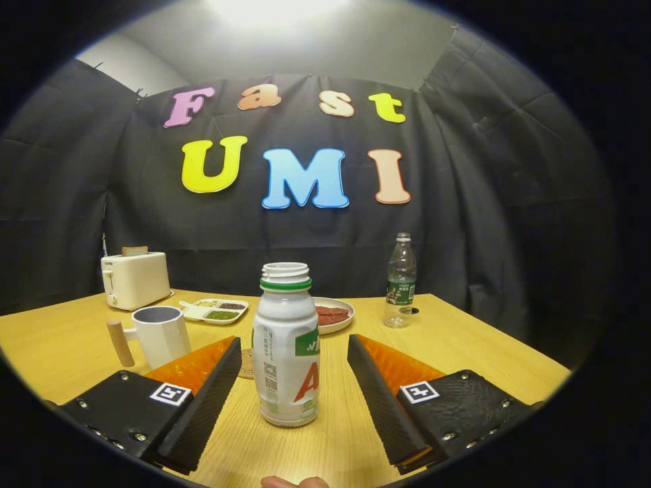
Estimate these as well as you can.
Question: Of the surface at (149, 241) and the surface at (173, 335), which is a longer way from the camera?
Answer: The surface at (149, 241).

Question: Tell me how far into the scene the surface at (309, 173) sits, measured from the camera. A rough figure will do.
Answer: 84 cm.

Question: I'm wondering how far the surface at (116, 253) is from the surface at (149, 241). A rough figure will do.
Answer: 25 cm.

